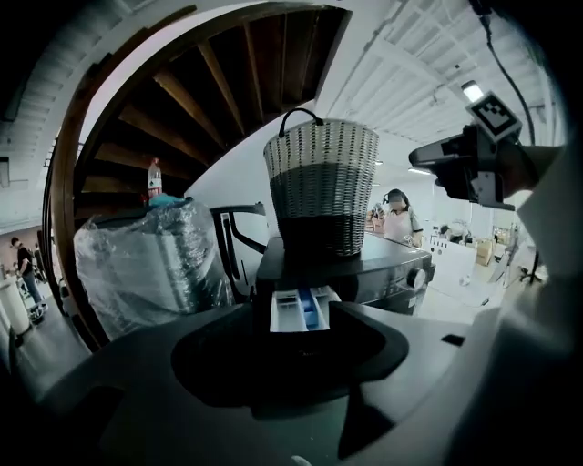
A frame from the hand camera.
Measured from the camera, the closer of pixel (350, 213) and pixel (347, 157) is pixel (347, 157).
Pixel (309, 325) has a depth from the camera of 25.7 cm.
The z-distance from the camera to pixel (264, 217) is 131.6 cm.
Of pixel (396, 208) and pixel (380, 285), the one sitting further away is pixel (396, 208).
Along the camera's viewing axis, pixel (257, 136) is 150.9 cm out.
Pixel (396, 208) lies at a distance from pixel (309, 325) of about 177.5 cm.
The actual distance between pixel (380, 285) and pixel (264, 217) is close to 114.7 cm.
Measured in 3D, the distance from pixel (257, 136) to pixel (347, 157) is 164.5 cm.
